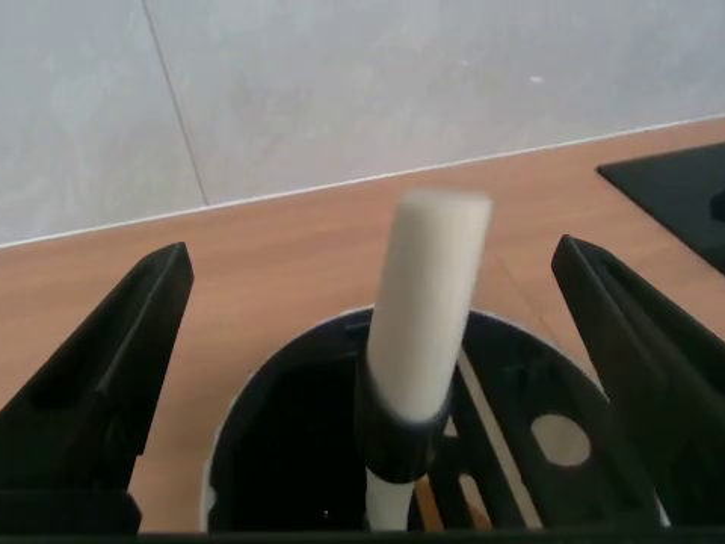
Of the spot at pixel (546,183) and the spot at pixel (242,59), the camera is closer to the spot at pixel (242,59).
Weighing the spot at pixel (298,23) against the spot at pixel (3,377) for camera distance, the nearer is the spot at pixel (3,377).
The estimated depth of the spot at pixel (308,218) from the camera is 59.8 cm.
